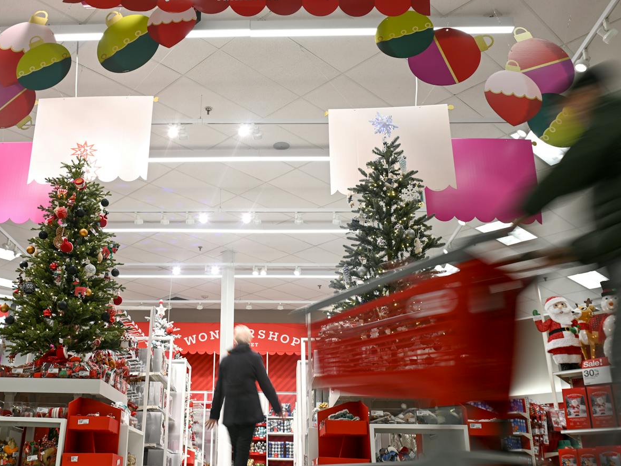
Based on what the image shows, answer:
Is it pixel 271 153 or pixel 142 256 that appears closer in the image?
pixel 271 153

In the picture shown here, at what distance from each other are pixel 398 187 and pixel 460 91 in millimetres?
2159

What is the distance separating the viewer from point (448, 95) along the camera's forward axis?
7418mm

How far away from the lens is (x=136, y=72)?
692 centimetres

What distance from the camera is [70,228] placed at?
5.53 metres

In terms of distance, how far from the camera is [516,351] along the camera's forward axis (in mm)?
2044

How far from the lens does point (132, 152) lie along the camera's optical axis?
19.7ft

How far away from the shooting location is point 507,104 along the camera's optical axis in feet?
16.5

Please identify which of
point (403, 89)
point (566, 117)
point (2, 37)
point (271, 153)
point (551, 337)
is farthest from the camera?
point (271, 153)

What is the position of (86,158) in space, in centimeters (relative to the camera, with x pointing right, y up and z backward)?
(-233, 77, -588)

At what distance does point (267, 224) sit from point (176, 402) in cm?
387

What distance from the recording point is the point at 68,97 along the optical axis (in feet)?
21.6

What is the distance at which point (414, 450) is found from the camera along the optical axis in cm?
534

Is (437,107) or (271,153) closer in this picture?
(437,107)

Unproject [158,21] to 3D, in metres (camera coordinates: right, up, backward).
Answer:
(-1.13, 1.56, -4.23)

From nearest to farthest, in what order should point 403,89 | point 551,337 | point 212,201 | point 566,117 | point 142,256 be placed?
point 566,117
point 551,337
point 403,89
point 212,201
point 142,256

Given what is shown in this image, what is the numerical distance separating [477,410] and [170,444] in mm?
6217

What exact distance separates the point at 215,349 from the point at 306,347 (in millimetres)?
6192

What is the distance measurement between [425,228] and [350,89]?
2.38m

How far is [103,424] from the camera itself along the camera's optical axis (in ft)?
15.4

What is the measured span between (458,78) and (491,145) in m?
2.29

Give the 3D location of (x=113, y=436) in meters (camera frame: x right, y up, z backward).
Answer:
(-1.74, -1.79, -4.91)

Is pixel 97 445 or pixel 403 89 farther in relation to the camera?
pixel 403 89
